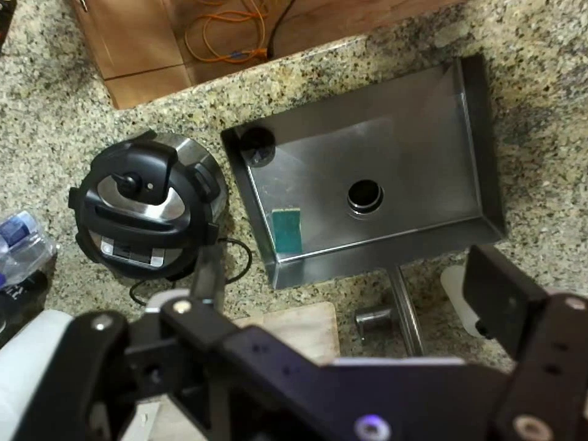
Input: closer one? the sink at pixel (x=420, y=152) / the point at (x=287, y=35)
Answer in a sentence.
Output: Checking the sink at pixel (x=420, y=152) against the point at (x=287, y=35), the one with less depth is the sink at pixel (x=420, y=152).
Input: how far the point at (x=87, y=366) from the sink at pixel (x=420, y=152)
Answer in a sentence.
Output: The vector from the point at (x=87, y=366) to the sink at pixel (x=420, y=152) has a length of 1059 millimetres.
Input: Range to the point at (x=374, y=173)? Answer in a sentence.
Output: The distance from the camera to the point at (x=374, y=173) is 1096 millimetres.
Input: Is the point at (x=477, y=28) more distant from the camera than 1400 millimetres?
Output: nope
